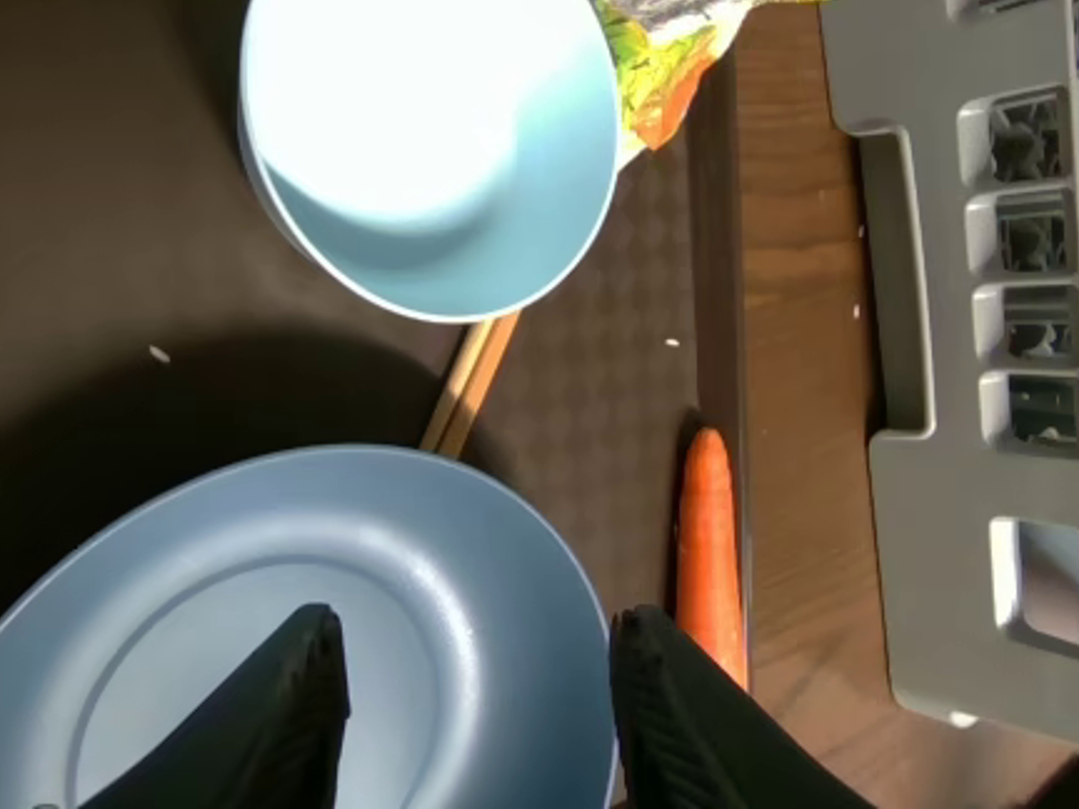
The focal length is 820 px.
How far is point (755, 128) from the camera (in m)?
0.365
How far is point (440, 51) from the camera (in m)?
0.263
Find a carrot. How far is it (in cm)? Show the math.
Position in the image: (708, 520)
Edges: (678, 562), (738, 558)
Apparent size = sqrt((738 - 678)^2 + (562 - 558)^2) = 60 px
Real size ≈ 2.5 cm
Distance = focal length * real size / apparent size = 820 * 2.5 / 60 = 34.2 cm
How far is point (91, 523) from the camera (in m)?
0.226
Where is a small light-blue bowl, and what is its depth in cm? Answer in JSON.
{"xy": [430, 101], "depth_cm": 26.9}
